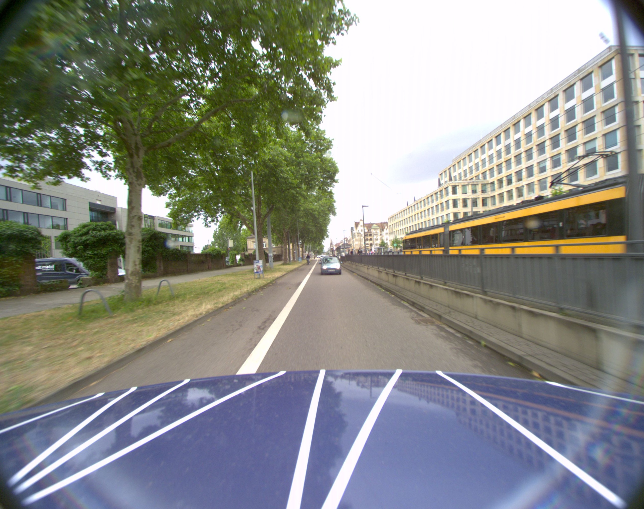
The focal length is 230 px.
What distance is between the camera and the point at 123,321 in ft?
19.6

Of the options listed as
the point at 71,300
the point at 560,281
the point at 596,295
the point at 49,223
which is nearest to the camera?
the point at 596,295

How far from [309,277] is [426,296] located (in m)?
10.8

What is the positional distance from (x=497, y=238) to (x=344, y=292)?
12.2m

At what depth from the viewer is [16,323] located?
633 centimetres

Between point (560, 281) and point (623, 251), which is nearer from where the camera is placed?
point (560, 281)

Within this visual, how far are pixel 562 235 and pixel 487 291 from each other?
9.81 meters

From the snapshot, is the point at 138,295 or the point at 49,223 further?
the point at 49,223

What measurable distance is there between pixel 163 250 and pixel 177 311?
18043 mm

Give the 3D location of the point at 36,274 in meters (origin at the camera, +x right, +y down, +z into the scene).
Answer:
(-14.97, 0.89, 11.79)

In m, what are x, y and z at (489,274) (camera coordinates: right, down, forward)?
(3.15, 0.34, 4.29)

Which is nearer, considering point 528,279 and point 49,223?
point 528,279

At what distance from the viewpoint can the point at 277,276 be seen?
16.5m

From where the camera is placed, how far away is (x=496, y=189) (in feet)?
195

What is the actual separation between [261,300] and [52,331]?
17.5ft

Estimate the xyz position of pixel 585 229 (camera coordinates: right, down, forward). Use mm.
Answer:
(12668, -1313, 10919)

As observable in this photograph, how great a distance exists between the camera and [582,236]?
433 inches

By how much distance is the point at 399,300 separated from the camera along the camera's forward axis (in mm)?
7661

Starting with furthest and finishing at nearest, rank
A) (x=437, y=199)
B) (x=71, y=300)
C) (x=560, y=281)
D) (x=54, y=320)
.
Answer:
1. (x=437, y=199)
2. (x=71, y=300)
3. (x=54, y=320)
4. (x=560, y=281)

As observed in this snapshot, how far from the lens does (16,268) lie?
1097 centimetres

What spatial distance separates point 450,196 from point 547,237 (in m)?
58.3

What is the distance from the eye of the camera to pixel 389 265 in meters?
10.7

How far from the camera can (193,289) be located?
1189cm
